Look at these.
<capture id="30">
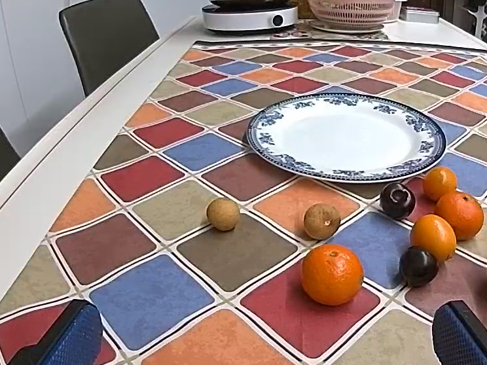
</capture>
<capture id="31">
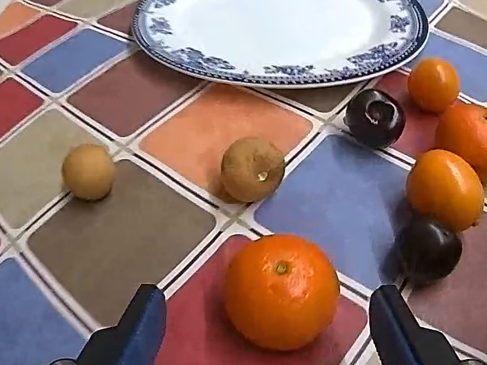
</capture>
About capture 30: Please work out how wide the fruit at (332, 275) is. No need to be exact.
4cm
